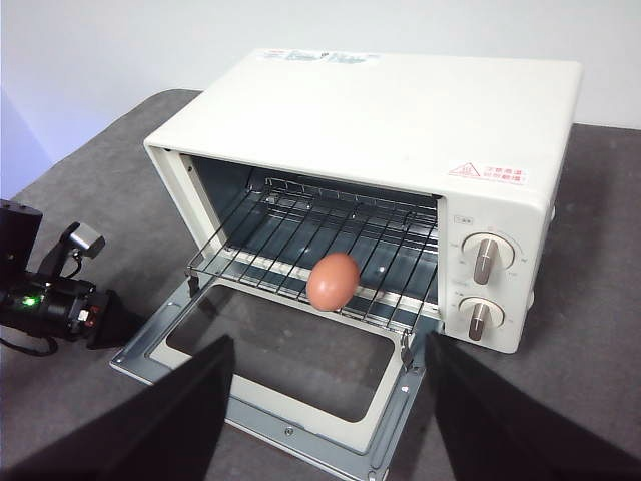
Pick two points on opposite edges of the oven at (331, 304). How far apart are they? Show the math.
Actual size: about 39.9 cm
Edges: (307, 461), (370, 55)
Apparent size = sqrt((370 - 307)^2 + (461 - 55)^2) = 411 px
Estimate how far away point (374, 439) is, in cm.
39.8
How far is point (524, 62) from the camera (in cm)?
41.9
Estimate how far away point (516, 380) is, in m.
0.418
